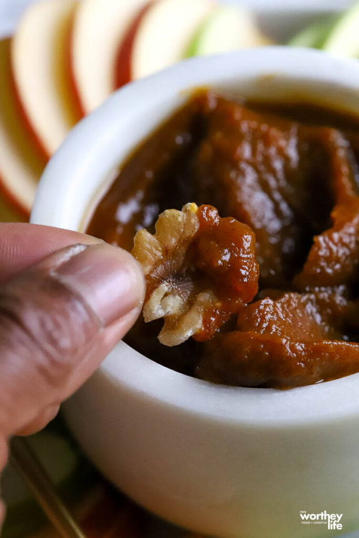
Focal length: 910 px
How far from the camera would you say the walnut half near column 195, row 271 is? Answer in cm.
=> 18.0
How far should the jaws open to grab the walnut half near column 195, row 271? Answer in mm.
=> 27
